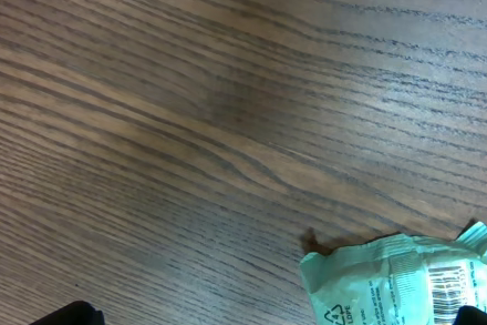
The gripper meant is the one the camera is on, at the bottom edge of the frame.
Operator: Project the fingertip-to-teal packet at pixel (391, 287) vector onto the approach axis: how long is it?
Robot: around 4.4 cm
Operator: L/R offset to the teal packet at pixel (391, 287) from the tips?
Robot: 5.0 cm to the right
